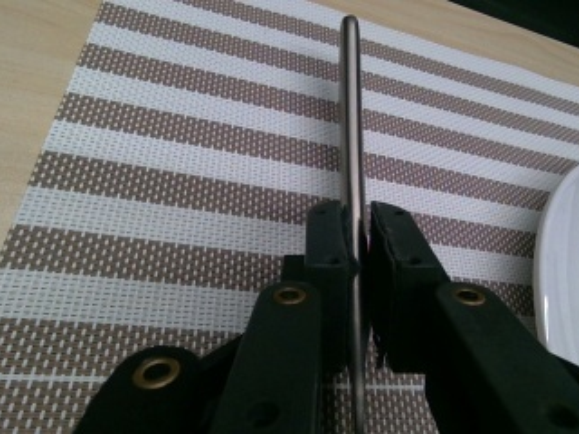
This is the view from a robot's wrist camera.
how far apart the striped placemat located at [165, 181] and the thin metal utensil located at [351, 118]
(Unit: cm) A rough figure will do. Don't use digits.

Six centimetres.

Of the point at [570, 103] and the striped placemat located at [165, 181], which sits deeper in the scene?

The point at [570, 103].

Say the depth of the point at [429, 91]. (Unit: cm) A rough figure will do. Don't use digits.

Seventeen centimetres.

Distance from the point at [570, 103] to the point at [427, 198]? (Unit: cm) A rough figure will do. Don't use digits.

Thirteen centimetres.

Could you estimate how far the thin metal utensil located at [351, 118] is from the camera? (Unit: cm) A rough figure will do. Don't use digits.

Eleven centimetres.

what depth is the point at [17, 326] at
(Unit: cm) A rough figure will do. Don't use digits.

Nine centimetres.

